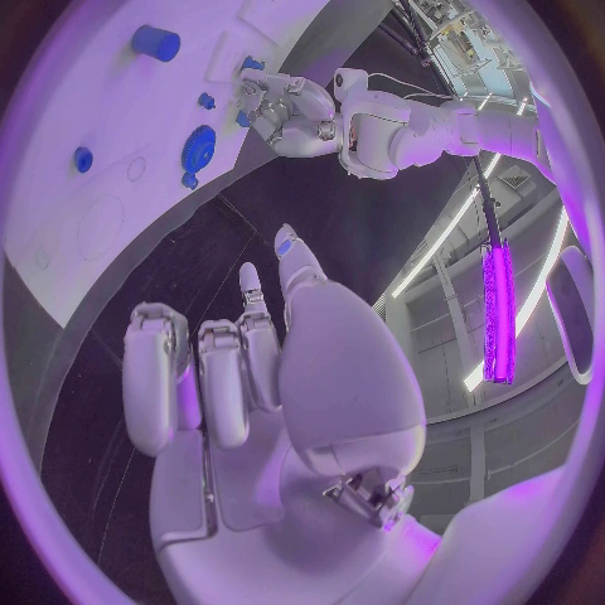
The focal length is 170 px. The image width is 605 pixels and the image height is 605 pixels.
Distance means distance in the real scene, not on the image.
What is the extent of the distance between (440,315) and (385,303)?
1.085 m

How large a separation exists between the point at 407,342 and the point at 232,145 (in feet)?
9.343

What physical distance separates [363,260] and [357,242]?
0.424 ft

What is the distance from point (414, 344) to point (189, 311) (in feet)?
9.941

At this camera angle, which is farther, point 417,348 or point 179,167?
point 417,348

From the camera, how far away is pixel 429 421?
51.53 inches

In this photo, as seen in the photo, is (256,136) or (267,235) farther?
(267,235)

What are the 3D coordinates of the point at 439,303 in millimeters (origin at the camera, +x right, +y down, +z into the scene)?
(2288, 19, 2191)

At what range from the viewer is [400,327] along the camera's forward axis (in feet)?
7.362

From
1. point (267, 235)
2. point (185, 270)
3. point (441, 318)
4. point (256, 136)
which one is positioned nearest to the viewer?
point (256, 136)

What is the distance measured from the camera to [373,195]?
35.66 inches

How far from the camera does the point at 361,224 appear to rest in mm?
1002

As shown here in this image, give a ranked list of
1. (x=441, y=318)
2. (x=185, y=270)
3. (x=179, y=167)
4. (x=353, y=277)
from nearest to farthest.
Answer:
(x=179, y=167), (x=185, y=270), (x=353, y=277), (x=441, y=318)

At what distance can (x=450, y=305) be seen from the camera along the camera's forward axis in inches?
68.64

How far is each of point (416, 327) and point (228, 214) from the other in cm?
294.4

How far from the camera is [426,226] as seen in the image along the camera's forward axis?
40.30 inches

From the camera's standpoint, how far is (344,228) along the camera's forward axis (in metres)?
1.006

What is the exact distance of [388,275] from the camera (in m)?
1.226

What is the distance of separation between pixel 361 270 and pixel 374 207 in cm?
37.5

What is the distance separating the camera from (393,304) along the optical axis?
2.277m

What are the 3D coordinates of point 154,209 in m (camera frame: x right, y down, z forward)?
(-0.201, -0.103, 0.176)

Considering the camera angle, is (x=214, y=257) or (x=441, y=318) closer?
(x=214, y=257)

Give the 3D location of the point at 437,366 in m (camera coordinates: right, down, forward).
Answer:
(2.138, 0.786, 2.002)
